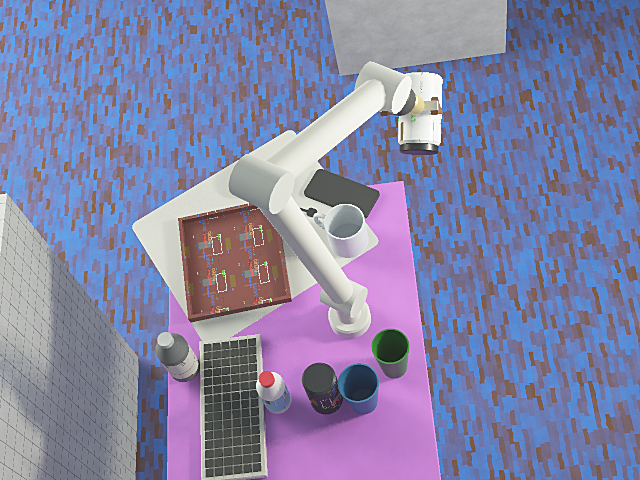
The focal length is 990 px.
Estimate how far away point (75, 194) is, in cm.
334.0
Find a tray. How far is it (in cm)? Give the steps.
Location: (232, 262)
Edges: (183, 270), (283, 250)
Span in pixels = √((283 - 183)² + (270 - 250)²) = 102 px
Physical span ≈ 22.4 cm
Depth = focal length × physical span / span in pixels = 990 × 22.4 / 102 = 217.4 cm
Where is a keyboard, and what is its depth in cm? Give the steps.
Location: (232, 409)
Edges: (200, 409), (263, 406)
Span in pixels = √((263 - 200)² + (409 - 406)²) = 63 px
Physical span ≈ 12.9 cm
Depth = focal length × physical span / span in pixels = 990 × 12.9 / 63 = 202.7 cm
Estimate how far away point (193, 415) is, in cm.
201.9
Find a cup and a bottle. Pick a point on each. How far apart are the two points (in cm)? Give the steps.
Cup: at (359, 387), depth ≈ 198.4 cm
Bottle: at (177, 356), depth ≈ 196.2 cm
Gap in the image plane ≈ 36.7 cm
Depth gap = 198.4 - 196.2 = 2.2 cm
Total distance = √(gap in the image plane² + depth gap²) = √(36.7² + 2.2²) = 36.8 cm
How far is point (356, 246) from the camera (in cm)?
210.7
